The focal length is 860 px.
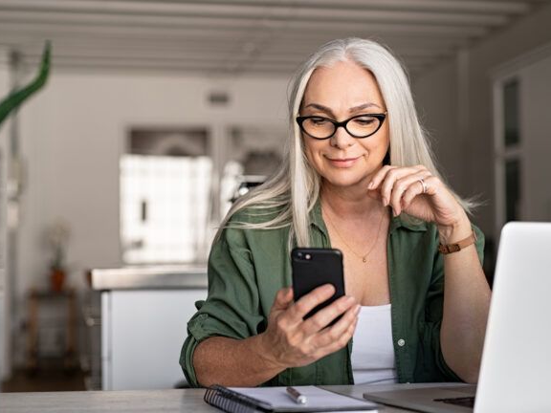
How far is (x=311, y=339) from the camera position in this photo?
1295 mm

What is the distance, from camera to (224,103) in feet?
31.6

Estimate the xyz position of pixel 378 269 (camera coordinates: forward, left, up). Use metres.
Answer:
(1.91, -0.23, -0.14)

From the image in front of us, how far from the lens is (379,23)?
7327 millimetres

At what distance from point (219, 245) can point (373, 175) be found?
371 mm

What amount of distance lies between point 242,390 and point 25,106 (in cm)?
807

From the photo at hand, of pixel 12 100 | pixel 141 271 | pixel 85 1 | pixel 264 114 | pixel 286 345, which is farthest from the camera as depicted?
pixel 264 114

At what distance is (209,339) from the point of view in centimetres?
165

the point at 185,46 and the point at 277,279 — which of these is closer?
the point at 277,279

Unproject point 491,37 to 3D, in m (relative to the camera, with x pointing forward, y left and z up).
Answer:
(7.83, -1.96, 1.53)

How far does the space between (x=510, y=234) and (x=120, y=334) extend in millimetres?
2134

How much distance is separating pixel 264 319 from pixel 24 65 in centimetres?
754

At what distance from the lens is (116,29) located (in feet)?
24.2

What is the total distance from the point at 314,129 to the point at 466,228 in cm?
38

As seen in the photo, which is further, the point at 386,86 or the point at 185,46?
the point at 185,46

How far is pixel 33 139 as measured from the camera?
362 inches

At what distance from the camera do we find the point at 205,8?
22.0 feet

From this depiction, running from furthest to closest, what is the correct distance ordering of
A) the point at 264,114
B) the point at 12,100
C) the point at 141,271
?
the point at 264,114 > the point at 141,271 > the point at 12,100

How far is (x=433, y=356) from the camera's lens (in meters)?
1.82

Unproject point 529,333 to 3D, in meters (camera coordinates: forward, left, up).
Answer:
(1.12, -0.33, -0.16)

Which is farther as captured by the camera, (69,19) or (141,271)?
(69,19)

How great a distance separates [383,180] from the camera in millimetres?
1676

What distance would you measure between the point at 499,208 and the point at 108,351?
4016 millimetres
